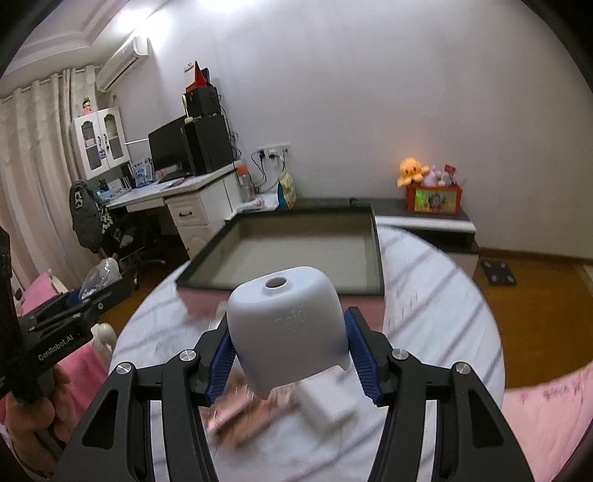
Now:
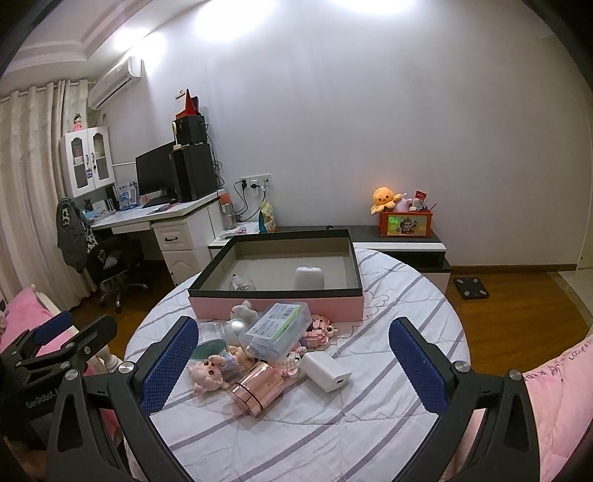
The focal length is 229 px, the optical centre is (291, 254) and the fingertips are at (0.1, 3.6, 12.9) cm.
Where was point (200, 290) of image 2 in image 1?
[188, 282]
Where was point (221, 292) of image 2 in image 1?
[215, 283]
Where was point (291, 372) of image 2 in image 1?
[281, 401]
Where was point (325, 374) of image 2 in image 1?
[323, 410]
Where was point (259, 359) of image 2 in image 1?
[243, 380]
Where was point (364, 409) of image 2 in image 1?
[366, 453]
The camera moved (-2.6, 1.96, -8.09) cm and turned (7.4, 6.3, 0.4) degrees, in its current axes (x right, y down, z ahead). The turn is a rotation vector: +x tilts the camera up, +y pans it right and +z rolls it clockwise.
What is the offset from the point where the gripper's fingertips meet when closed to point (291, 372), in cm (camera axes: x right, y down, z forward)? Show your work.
Match in image 1: (281, 401)
Lens distortion: too large to triangulate
Depth by eye ≈ 24.5 cm
Right of the camera ≈ -0.1 cm
Down from the camera ≈ 14.0 cm
Offset = (right, down, depth) - fingertips = (-0.1, 14.0, 24.5) - (0.1, 3.6, 12.9) = (-0.2, 10.4, 11.6) cm
If I closed now, would that point be between the fingertips? no
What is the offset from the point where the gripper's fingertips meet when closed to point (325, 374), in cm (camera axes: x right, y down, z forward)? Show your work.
Match in image 1: (323, 410)
Lens distortion: too large to triangulate
Depth by eye ≈ 22.1 cm
Right of the camera ≈ 3.6 cm
Down from the camera ≈ 12.9 cm
Offset = (right, down, depth) - fingertips = (3.6, 12.9, 22.1) - (0.1, 3.6, 12.9) = (3.5, 9.3, 9.2) cm
If I closed now, would that point be between the fingertips? no
